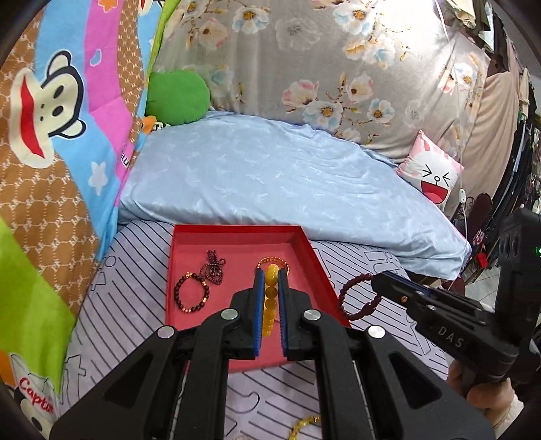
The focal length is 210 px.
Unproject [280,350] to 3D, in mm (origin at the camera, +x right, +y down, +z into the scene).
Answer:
(14, 181, 250)

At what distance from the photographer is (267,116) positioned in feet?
3.36

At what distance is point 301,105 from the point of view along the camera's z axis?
3.192 ft

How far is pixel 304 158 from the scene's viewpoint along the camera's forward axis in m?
0.75

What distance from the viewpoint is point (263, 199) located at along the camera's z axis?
1.547ft

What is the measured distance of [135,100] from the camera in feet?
1.28

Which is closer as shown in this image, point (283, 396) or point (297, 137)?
point (283, 396)

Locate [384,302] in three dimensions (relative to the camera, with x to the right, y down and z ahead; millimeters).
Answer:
(231, 166, 351)

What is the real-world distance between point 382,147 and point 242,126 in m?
0.85

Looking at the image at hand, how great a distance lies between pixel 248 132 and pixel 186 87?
369 mm

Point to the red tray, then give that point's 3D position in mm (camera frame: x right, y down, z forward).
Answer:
(314,257), at (76, 65, 351)

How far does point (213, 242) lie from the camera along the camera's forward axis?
37.4 centimetres

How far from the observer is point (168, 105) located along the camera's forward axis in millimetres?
693

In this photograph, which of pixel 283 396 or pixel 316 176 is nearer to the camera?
pixel 283 396

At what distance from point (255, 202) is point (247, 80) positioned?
2.529 ft

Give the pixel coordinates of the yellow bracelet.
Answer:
(271, 275)

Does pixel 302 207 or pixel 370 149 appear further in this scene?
pixel 370 149

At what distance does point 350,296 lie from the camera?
0.35 meters

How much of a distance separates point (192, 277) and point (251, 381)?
18.5 centimetres
